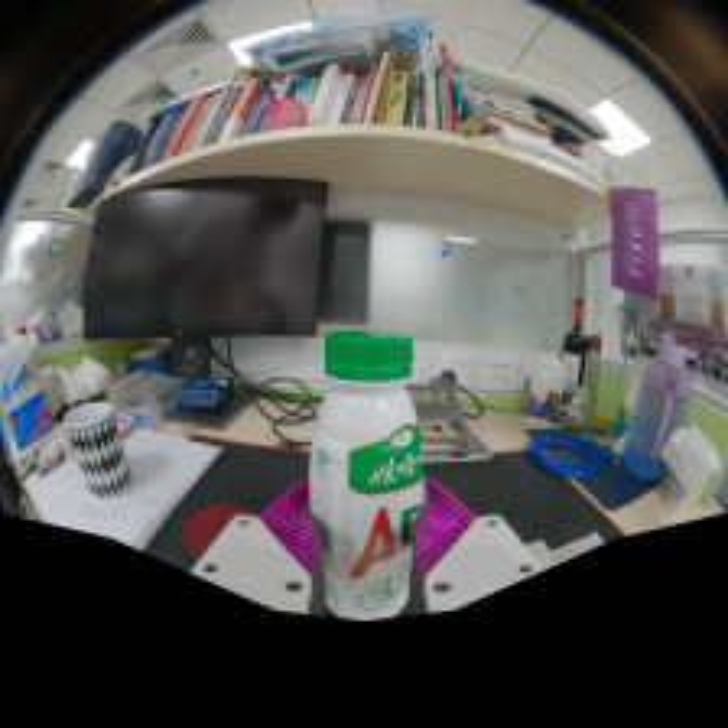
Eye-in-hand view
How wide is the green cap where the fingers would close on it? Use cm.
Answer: 1.7 centimeters.
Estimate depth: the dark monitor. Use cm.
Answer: 47.7 centimeters.
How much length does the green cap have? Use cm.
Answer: 3.1 centimeters.
